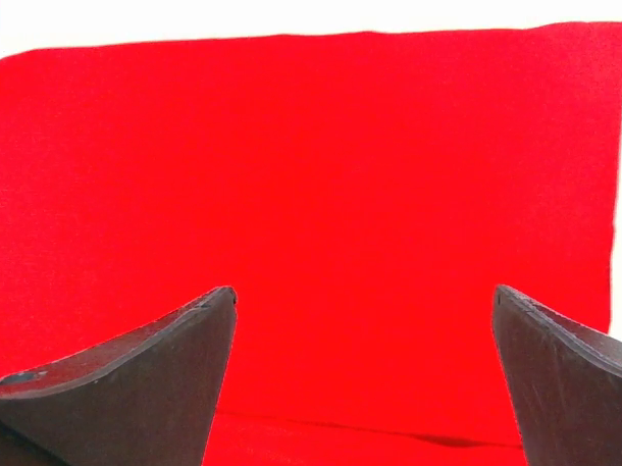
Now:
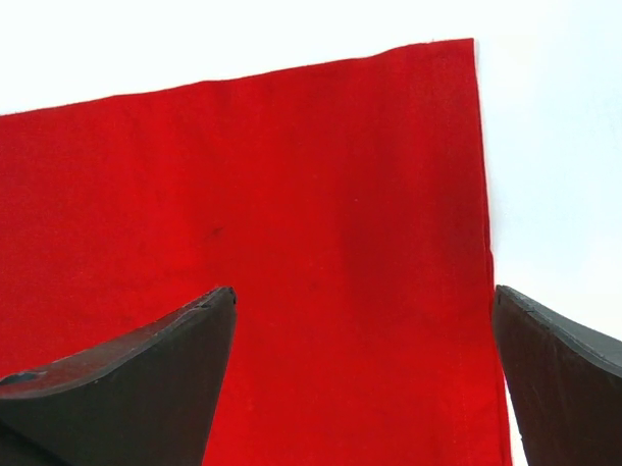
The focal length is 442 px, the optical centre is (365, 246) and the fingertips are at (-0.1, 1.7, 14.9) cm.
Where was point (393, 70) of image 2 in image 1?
[546, 45]
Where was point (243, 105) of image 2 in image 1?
[397, 60]
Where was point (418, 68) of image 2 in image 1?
[573, 46]
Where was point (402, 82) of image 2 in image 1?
[554, 56]
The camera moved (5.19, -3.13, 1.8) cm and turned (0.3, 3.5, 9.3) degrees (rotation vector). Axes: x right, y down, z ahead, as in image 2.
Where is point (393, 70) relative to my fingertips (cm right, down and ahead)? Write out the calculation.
Same point in image 1: (546, 45)
Lens distortion: small
Without the rotation = (546, 45) rotated by (-0.3, -3.5, -9.3) degrees = (481, 28)
Disparity in x = 481 - 393 = 88 px
Pixels from centre = 481 - 365 = 116 px
Depth = (focal length · move right - pixels from centre · move ahead) / disparity = (442 · 5.19 - 116 · 1.8) / 88 = (2293.98 - 208.8) / 88 = 2085.18 / 88 = 23.7 cm
Right of the camera = (x - centre x) · depth / focal length = (393 - 365) · 23.7 / 442 = 1.5 cm
Down from the camera = (y - centre y) · depth / focal length = (70 - 246) · 23.7 / 442 = -9.4 cm
Offset = (right, down, depth) - fingertips = (1.5, -9.4, 23.7) - (-0.1, 1.7, 14.9) = (1.6, -11.1, 8.8) cm
Would closing now pinch that exact spot? no
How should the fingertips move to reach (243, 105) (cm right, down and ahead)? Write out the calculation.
Same point in image 1: (397, 60)
Lens distortion: small
Without the rotation = (397, 60) rotated by (-0.3, -3.5, -9.3) degrees = (340, 62)
Disparity in x = 340 - 243 = 97 px
Pixels from centre = 340 - 365 = -25 px
Depth = (focal length · move right - pixels from centre · move ahead) / disparity = (442 · 5.19 - (-25) · 1.8) / 97 = (2293.98 - (-45)) / 97 = 2338.98 / 97 = 24.1 cm
Right of the camera = (x - centre x) · depth / focal length = (243 - 365) · 24.1 / 442 = -6.7 cm
Down from the camera = (y - centre y) · depth / focal length = (105 - 246) · 24.1 / 442 = -7.7 cm
Offset = (right, down, depth) - fingertips = (-6.7, -7.7, 24.1) - (-0.1, 1.7, 14.9) = (-6.6, -9.4, 9.2) cm
Would closing now pinch that exact spot? no
